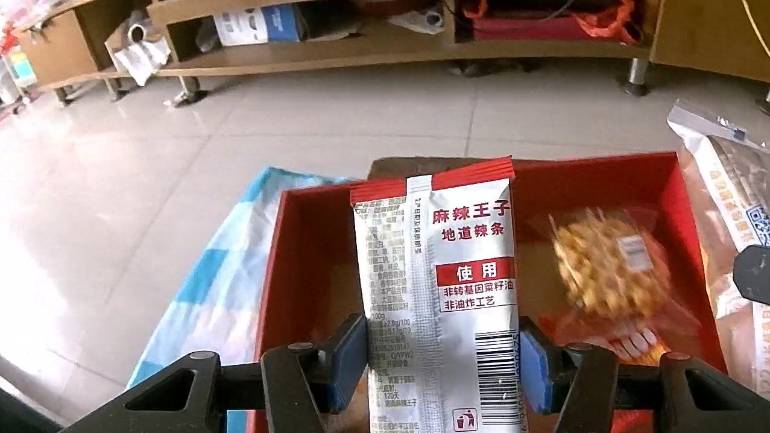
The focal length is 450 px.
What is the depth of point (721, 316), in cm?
13.6
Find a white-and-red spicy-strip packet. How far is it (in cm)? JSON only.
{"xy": [444, 298], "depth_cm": 14.5}
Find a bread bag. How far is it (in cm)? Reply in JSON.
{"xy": [733, 202], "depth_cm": 12.9}
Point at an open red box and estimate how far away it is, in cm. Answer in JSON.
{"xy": [595, 170], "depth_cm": 29.6}
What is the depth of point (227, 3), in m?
0.801
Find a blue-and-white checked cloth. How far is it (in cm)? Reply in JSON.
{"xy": [202, 284], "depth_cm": 32.0}
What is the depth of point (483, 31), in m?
0.835
